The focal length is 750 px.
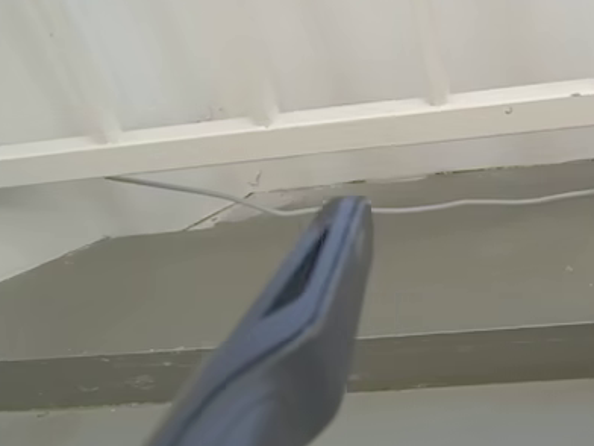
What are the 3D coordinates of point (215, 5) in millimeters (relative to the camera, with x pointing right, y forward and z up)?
(-80, 778, 221)

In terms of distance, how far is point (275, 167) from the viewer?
1.119 m

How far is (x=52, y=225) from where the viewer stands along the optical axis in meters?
1.115

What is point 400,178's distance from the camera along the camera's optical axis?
1.079m

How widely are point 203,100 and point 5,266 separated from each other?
13.27 inches

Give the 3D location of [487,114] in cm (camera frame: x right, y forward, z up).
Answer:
(19.3, 73.9, 11.1)

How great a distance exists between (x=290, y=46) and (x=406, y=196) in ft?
0.878

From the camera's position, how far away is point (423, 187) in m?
1.003

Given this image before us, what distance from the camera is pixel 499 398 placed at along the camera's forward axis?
740mm

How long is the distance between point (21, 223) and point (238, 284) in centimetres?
34.0

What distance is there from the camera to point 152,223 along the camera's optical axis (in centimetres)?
114.3

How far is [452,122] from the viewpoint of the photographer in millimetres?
756

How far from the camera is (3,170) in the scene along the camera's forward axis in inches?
38.11

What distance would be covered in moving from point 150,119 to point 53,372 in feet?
1.297

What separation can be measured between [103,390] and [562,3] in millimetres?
721

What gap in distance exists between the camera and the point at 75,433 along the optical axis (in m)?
0.916

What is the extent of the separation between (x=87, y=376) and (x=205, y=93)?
1.368 ft

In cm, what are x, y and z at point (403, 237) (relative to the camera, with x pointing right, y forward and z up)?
(13.1, 91.2, -1.9)
